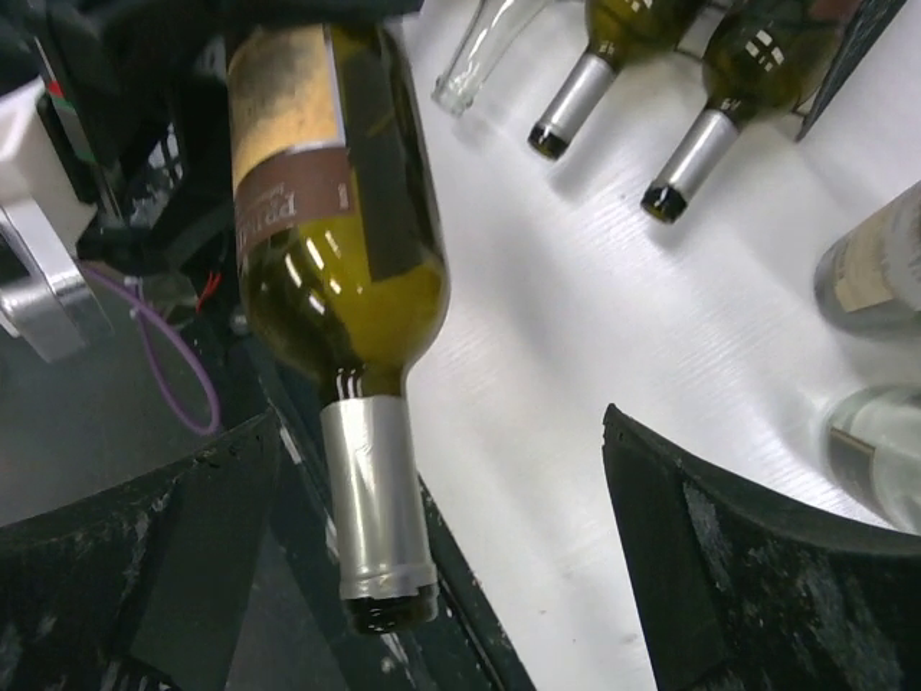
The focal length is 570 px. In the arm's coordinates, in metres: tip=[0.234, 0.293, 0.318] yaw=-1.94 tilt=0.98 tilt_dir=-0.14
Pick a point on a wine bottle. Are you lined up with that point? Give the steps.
Wine bottle: at (628, 29)
Spot straight below the gripper: (585, 398)
Gap right in the picture ≈ 0.044 m
Gap up in the picture ≈ 0.244 m
Picture right, in the arm's axes = (cos(yaw), sin(yaw)) = (cos(-1.94), sin(-1.94)) = (-0.361, -0.933)
Picture up, in the arm's axes = (-sin(yaw), cos(yaw)) = (0.933, -0.361)
Move = gap right * picture right + gap up * picture up = 0.044 * (-0.361, -0.933) + 0.244 * (0.933, -0.361) = (0.212, -0.129) m
Goal = tip + move = (0.234, 0.293) + (0.212, -0.129) = (0.446, 0.164) m
Length of the move = sqrt(0.212^2 + (-0.129)^2) = 0.248 m
Lined up (within 0.02 m)? 0.248 >= 0.02, so no
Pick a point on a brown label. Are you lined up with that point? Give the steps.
Brown label: at (295, 187)
Spot straight below the gripper: (585, 398)
Gap right in the picture ≈ -0.050 m
Gap up in the picture ≈ 0.072 m
Picture right, in the arm's axes = (cos(yaw), sin(yaw)) = (cos(-1.94), sin(-1.94)) = (-0.361, -0.933)
Picture up, in the arm's axes = (-sin(yaw), cos(yaw)) = (0.933, -0.361)
Move = gap right * picture right + gap up * picture up = -0.050 * (-0.361, -0.933) + 0.072 * (0.933, -0.361) = (0.085, 0.021) m
Goal = tip + move = (0.234, 0.293) + (0.085, 0.021) = (0.319, 0.314) m
Length of the move = sqrt(0.085^2 + 0.021^2) = 0.088 m
Lined up (within 0.02 m)? 0.088 >= 0.02, so no
